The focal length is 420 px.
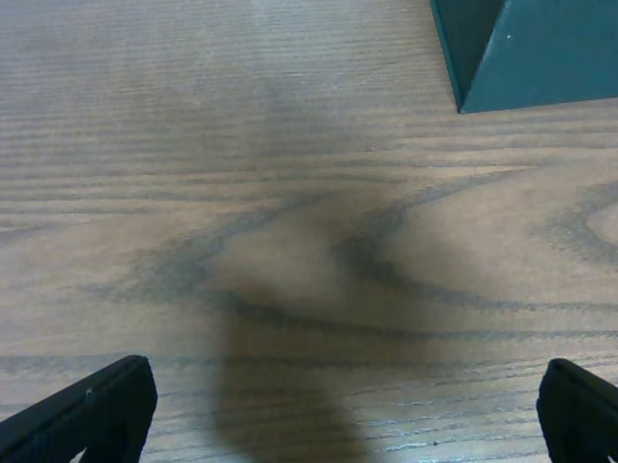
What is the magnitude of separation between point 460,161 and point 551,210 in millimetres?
53

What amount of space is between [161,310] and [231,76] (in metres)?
0.137

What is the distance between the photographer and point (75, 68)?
0.844 feet

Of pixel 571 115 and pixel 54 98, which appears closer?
pixel 571 115

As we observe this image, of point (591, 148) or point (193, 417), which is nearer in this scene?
point (193, 417)

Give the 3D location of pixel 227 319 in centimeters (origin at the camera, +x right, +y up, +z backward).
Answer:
(-3.8, -4.1, -19.9)

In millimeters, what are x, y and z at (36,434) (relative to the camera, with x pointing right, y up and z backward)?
(-40, -30, -65)

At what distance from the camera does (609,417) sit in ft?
0.217

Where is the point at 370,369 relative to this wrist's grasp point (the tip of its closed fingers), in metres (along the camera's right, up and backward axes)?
(0.021, -0.028, -0.091)

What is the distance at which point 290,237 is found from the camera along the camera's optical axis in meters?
0.210

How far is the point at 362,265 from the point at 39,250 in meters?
0.161

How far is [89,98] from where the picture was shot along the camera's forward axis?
249 mm

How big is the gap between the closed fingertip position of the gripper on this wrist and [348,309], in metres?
0.102

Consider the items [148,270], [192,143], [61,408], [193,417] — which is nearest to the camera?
[61,408]

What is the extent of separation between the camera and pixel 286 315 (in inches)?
7.77

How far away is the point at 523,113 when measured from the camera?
225 mm

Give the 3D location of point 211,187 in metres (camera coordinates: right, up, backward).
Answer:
(-0.050, 0.023, -0.223)

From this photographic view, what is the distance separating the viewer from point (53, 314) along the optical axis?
20.6cm

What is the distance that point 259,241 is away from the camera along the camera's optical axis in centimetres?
21.1

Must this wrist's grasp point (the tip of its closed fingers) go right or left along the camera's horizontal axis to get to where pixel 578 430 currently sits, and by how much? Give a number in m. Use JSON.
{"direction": "right", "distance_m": 0.045}

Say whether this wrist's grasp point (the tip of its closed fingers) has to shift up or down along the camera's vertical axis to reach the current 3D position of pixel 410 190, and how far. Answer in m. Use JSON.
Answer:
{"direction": "up", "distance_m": 0.055}

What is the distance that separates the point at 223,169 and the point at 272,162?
26mm

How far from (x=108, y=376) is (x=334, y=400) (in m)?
0.120

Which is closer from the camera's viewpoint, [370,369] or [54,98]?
[370,369]

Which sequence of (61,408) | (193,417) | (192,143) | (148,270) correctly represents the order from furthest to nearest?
(192,143)
(148,270)
(193,417)
(61,408)

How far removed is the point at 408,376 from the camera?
18.4 centimetres

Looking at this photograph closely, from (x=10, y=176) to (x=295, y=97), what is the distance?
6.22 inches
